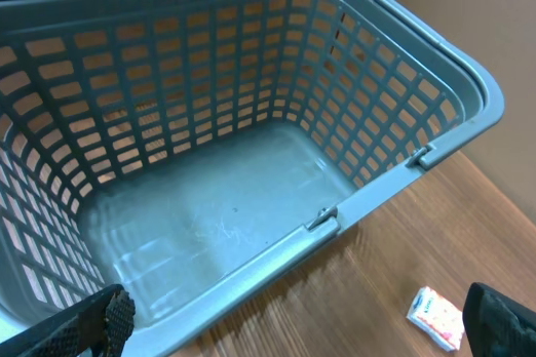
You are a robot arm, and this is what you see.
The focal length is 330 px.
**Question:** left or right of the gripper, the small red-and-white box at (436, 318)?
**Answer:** Right.

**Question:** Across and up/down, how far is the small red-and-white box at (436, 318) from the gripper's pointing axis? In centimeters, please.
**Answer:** Right by 18.6 centimeters, then down by 28.3 centimeters.

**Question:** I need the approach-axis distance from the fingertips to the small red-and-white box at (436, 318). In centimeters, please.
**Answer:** 24.9 centimeters.

